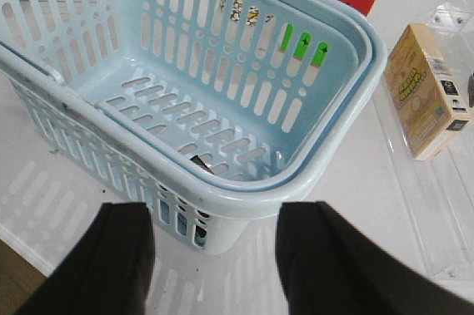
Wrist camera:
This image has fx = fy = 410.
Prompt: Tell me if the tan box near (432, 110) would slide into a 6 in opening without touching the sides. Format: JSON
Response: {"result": true}

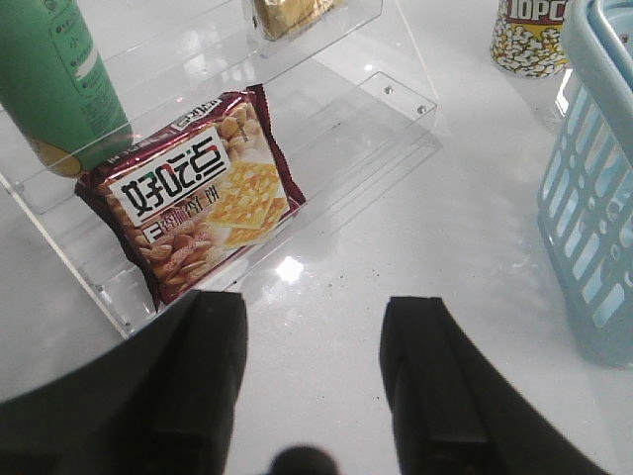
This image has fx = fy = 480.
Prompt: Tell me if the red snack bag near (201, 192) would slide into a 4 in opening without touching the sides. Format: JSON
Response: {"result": false}

